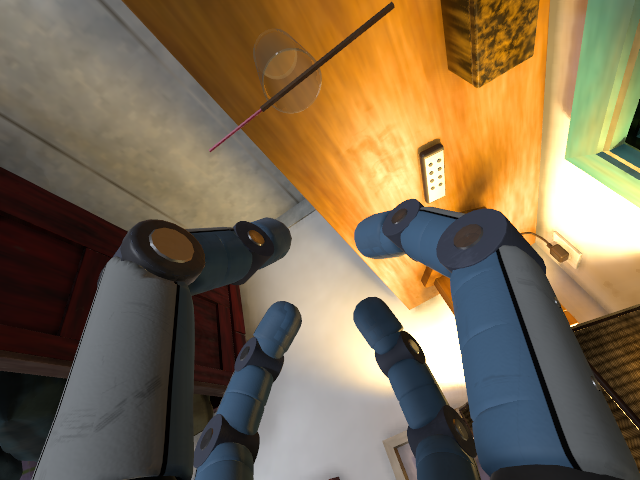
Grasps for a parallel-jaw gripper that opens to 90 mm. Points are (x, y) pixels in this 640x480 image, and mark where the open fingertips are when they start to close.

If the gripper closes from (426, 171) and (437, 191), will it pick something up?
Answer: No

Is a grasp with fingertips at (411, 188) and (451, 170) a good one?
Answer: Yes

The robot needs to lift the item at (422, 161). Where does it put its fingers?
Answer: [[416, 182], [446, 167]]

